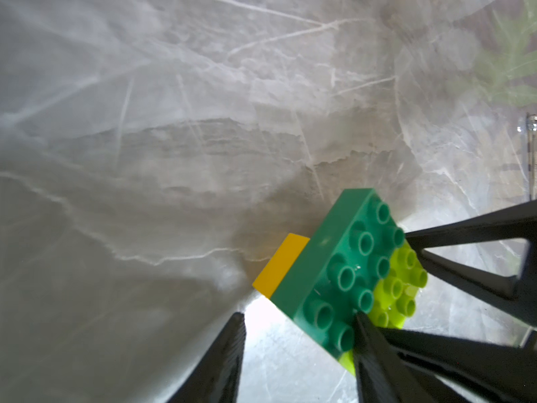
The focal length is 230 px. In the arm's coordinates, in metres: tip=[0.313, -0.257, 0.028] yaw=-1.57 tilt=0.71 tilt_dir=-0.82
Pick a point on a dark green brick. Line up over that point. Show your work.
Dark green brick: pixel (342, 271)
Where the gripper would land: (296, 327)
Gap right in the image ≈ 0.011 m
Gap up in the image ≈ 0.024 m
Image right, in the arm's axes = (cos(yaw), sin(yaw)) = (cos(-1.57), sin(-1.57)) = (0.001, -1.000)
Image up, in the arm's axes = (-sin(yaw), cos(yaw)) = (1.000, 0.001)
Move = gap right * image right + gap up * image up = 0.011 * (0.001, -1.000) + 0.024 * (1.000, 0.001) = (0.024, -0.011) m
Goal = tip + move = (0.313, -0.257) + (0.024, -0.011) = (0.337, -0.268) m
Distance to move = sqrt(0.024^2 + (-0.011)^2) = 0.026 m
Lined up before moving (within 0.02 m)? 0.026 >= 0.02, so no
